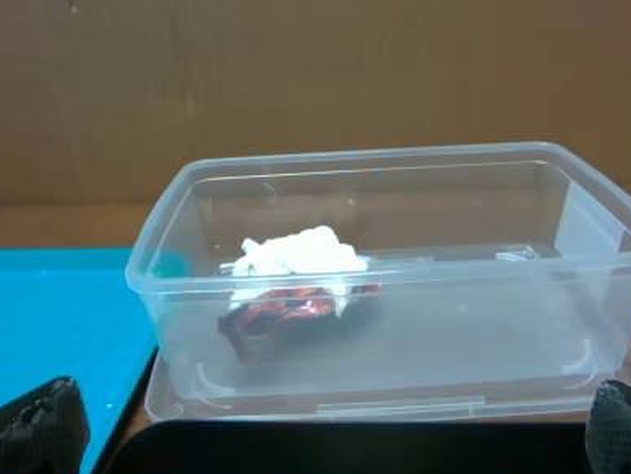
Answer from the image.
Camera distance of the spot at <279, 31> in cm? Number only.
54.2

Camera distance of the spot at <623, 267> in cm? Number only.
27.5

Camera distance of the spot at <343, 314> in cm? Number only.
29.7

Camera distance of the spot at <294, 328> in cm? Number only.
30.4

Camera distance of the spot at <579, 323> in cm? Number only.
30.6

